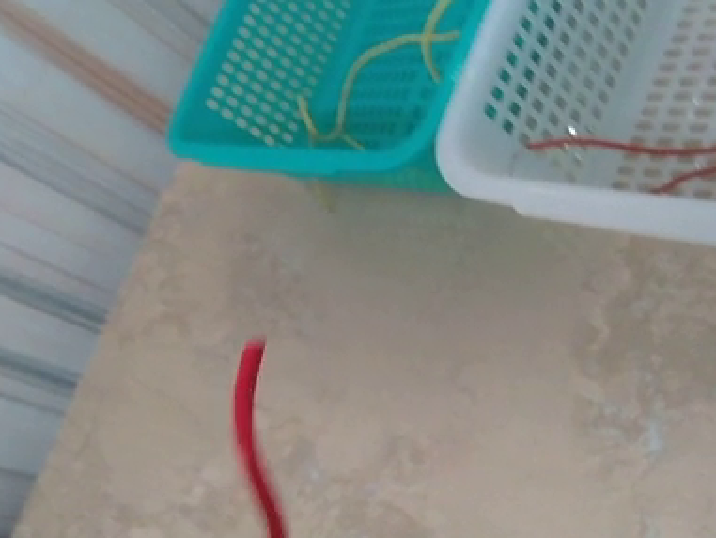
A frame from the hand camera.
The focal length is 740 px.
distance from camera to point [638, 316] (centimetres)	39.4
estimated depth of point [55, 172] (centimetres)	74.2
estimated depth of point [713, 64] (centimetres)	42.1
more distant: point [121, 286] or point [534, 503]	point [121, 286]
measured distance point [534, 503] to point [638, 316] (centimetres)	11.3
